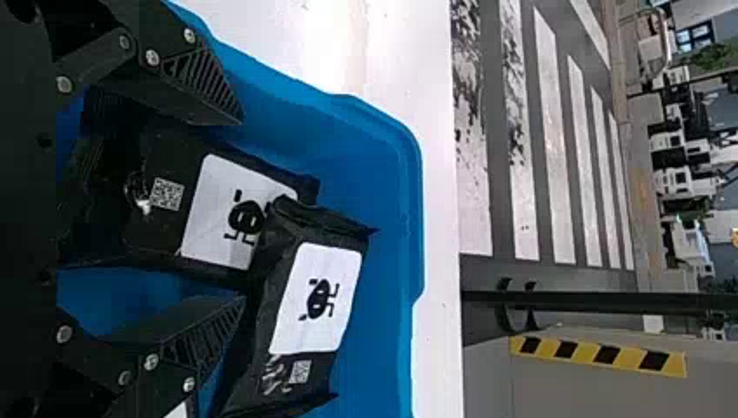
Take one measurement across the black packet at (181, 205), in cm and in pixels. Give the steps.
Physical size: about 7.6 cm
Edge pixels: (160, 269), (206, 131)
Size in pixels = sqrt((206 - 160)^2 + (269 - 131)^2) = 145 px
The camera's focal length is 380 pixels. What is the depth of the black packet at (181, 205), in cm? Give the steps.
Distance = focal length * physical size / size in pixels = 380 * 7.6 / 145 = 19.9 cm
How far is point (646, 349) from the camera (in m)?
1.78
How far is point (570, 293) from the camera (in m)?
1.30
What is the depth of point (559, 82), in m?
3.69
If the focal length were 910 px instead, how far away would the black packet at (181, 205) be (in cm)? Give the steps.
Distance = focal length * physical size / size in pixels = 910 * 7.6 / 145 = 47.7 cm
